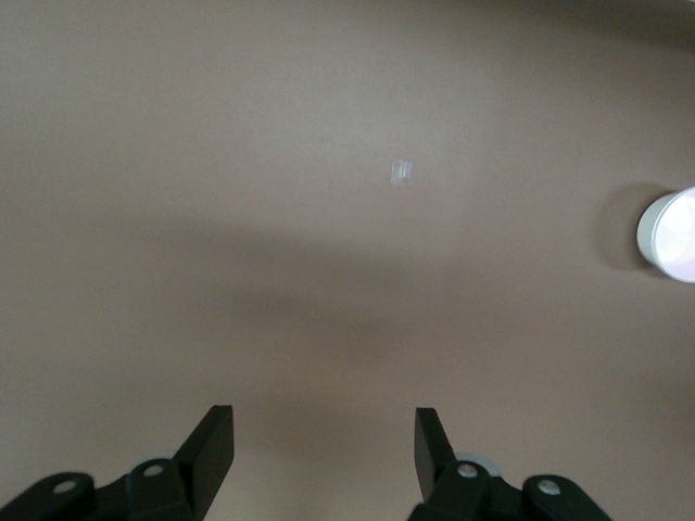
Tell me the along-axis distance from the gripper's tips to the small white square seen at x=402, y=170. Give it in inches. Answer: 14.9
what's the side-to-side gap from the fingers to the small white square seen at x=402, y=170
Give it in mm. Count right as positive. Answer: 74
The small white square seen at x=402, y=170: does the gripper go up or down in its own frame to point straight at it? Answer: up
